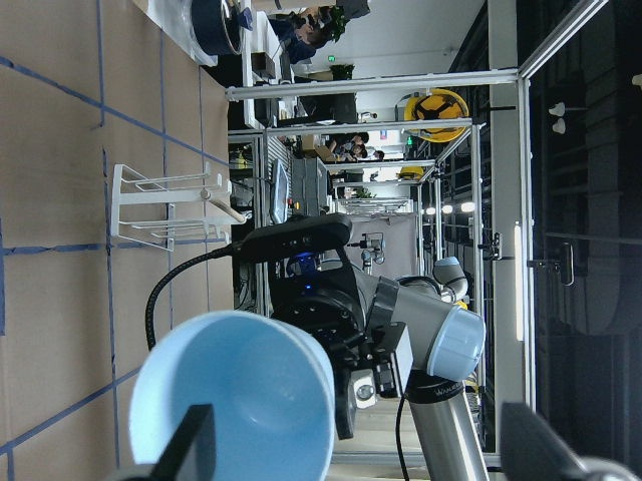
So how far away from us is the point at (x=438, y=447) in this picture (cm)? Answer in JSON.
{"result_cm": 52.6}
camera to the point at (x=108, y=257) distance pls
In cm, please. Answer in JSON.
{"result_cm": 79.6}
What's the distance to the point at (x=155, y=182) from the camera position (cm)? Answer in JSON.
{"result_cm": 94.4}
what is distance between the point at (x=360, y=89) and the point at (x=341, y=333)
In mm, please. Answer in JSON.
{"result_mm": 1253}
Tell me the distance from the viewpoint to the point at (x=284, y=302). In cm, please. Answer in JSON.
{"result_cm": 33.3}
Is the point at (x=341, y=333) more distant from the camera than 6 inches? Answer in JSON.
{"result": true}
